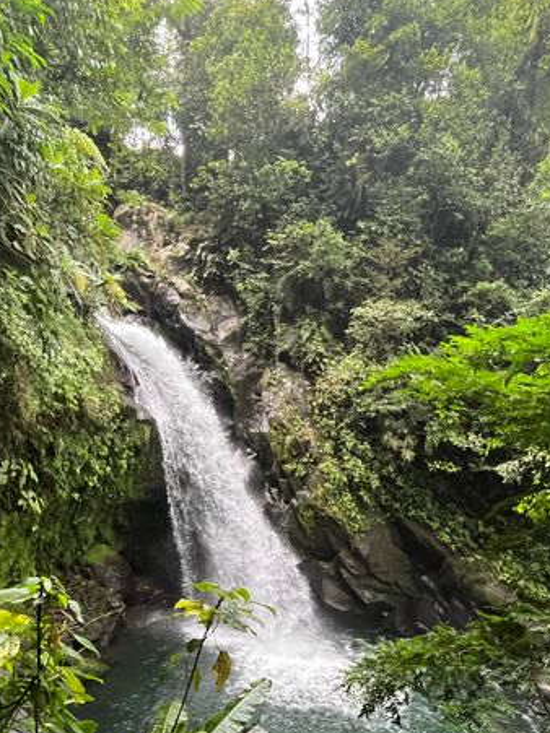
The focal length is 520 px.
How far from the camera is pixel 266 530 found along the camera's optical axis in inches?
357

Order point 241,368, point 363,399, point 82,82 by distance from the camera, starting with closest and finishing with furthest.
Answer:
1. point 82,82
2. point 363,399
3. point 241,368

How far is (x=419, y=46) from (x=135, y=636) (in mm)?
13662

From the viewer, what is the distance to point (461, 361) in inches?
88.3

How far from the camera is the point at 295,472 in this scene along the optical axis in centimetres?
905

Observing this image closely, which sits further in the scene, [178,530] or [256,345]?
[256,345]

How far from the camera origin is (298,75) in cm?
1445

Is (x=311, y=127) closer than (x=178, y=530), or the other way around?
(x=178, y=530)

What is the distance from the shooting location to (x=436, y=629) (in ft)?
7.67

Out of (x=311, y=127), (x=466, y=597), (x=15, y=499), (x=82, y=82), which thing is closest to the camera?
(x=15, y=499)

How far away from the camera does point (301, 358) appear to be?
10777 mm

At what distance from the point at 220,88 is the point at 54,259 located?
33.6ft

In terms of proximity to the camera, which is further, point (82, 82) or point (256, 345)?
point (256, 345)

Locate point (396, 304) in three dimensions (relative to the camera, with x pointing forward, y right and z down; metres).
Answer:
(10.51, 2.16, -0.91)

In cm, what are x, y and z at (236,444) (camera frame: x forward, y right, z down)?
(1038, -80, 168)

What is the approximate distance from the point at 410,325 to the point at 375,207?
3585mm

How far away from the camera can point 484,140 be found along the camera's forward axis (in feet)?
43.0

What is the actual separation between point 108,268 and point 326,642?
19.9 feet

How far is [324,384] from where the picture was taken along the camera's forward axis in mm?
10005

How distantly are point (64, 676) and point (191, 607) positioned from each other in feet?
1.12

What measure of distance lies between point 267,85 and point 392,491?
989cm

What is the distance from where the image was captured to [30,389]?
16.6 ft

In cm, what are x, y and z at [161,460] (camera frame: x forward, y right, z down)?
(824, -186, 160)
